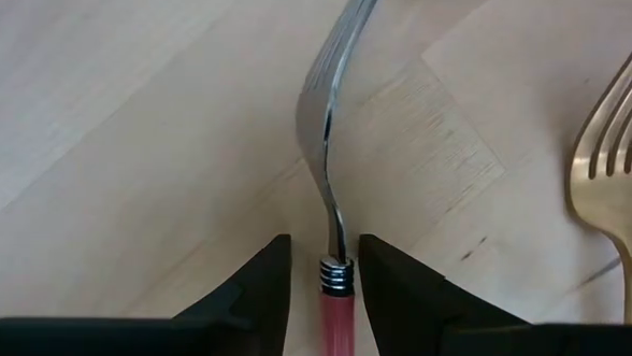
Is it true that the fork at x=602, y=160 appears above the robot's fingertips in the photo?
yes

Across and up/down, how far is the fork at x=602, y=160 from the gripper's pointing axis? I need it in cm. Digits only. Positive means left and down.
[-8.6, -2.7]

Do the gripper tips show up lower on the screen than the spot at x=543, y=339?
no

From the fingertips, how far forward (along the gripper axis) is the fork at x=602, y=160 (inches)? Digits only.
0.3

